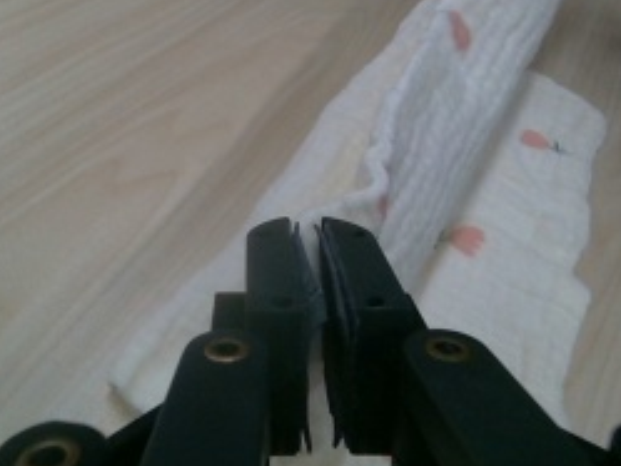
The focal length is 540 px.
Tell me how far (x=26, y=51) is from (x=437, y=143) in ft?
0.610

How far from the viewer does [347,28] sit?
31.4 centimetres

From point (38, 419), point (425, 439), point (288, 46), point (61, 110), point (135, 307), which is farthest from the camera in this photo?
point (288, 46)

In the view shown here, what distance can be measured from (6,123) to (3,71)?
0.034m

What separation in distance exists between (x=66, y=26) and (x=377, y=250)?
0.228m

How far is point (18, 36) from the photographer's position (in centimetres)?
23.8

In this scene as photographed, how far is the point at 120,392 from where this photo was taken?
15.9 cm

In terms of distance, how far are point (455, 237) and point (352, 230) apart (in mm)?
143

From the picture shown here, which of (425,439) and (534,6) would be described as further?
(534,6)

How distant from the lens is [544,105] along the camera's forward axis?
31.7 cm

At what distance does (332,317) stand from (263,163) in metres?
0.152

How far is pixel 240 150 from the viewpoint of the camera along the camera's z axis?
233 millimetres

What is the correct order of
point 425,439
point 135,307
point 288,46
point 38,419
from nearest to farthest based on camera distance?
point 425,439
point 38,419
point 135,307
point 288,46

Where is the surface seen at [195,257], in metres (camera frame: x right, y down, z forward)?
(-0.042, 0.009, 0.194)

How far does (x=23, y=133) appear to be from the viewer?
0.206 m

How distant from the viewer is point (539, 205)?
263 mm

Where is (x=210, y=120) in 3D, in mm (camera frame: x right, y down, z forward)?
(-45, -50, 239)

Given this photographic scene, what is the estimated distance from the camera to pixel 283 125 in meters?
0.249

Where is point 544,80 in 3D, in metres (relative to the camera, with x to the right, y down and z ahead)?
(0.137, -0.090, 0.334)

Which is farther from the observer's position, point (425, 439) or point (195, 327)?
point (195, 327)

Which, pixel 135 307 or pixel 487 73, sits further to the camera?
pixel 487 73

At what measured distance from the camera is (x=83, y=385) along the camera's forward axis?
0.515ft
